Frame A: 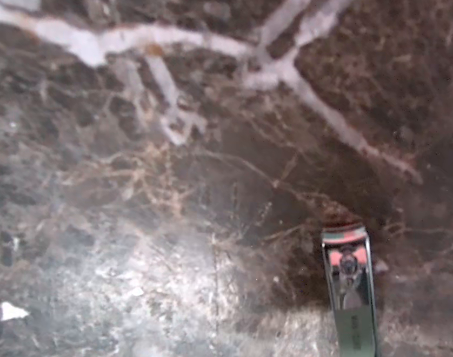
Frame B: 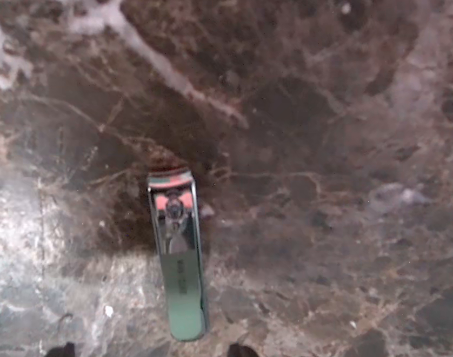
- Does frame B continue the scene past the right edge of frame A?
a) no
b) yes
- b
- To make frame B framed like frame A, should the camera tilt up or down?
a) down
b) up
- b
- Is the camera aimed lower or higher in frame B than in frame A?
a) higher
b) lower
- b
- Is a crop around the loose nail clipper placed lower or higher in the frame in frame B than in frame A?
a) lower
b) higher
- b
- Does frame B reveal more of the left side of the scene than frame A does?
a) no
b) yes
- a
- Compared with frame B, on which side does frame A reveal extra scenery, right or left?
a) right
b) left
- b
